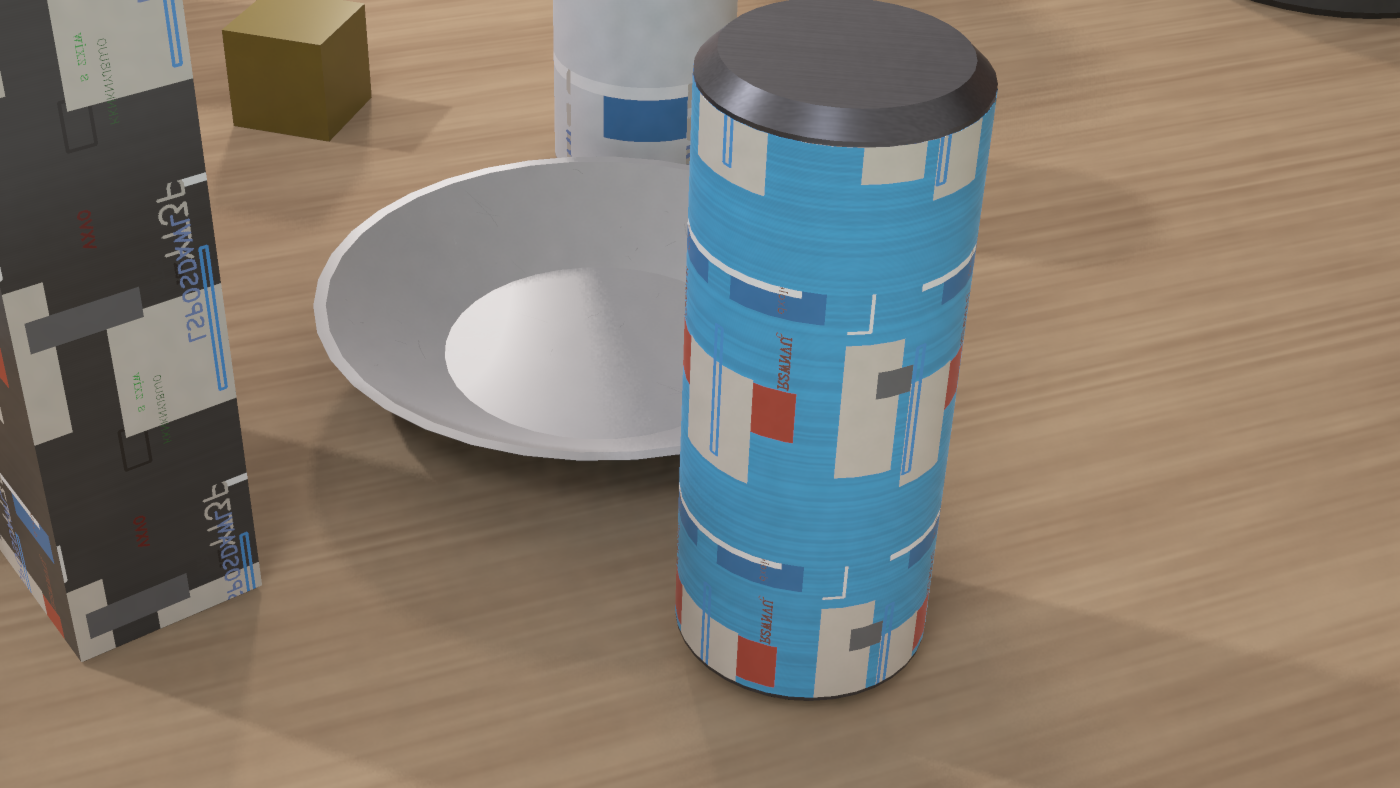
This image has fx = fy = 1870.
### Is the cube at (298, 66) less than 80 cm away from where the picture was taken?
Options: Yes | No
Yes

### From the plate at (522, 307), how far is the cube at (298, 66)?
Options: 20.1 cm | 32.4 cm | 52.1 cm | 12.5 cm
12.5 cm

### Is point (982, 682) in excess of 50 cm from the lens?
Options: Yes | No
No

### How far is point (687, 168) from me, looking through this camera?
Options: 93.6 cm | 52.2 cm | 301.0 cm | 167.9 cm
52.2 cm

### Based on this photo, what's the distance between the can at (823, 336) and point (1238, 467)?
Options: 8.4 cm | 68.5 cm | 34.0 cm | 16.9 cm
16.9 cm

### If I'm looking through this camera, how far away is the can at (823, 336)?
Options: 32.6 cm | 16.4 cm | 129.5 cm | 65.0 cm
32.6 cm

